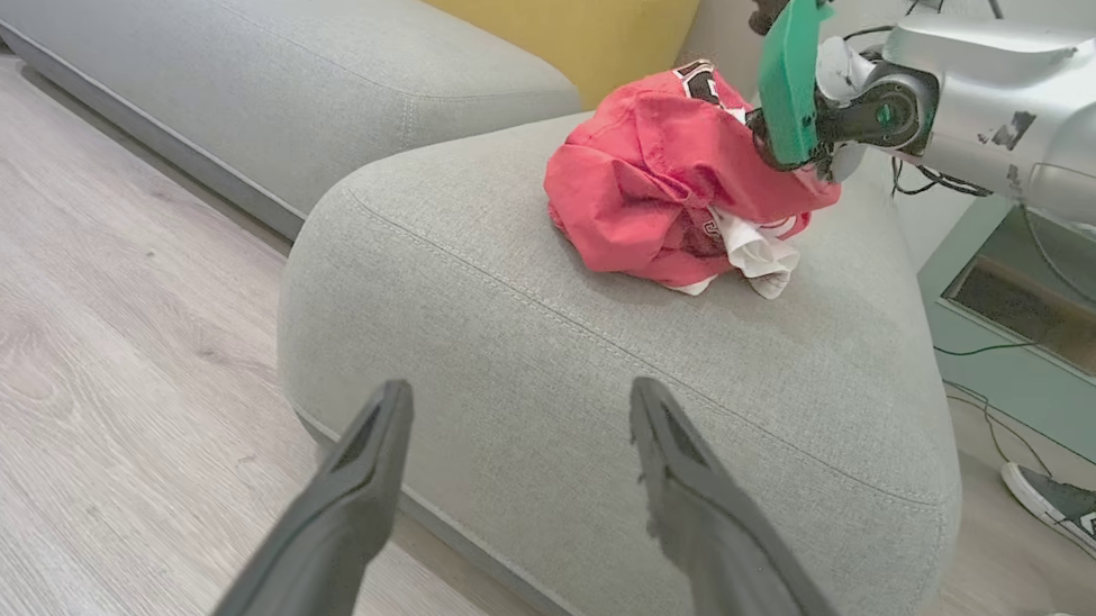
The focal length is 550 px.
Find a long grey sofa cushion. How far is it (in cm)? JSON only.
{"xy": [445, 297], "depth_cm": 40.3}
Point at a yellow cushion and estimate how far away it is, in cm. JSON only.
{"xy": [590, 1], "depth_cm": 107.5}
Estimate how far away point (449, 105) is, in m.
0.752
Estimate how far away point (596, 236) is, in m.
0.364
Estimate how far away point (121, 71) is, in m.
0.926
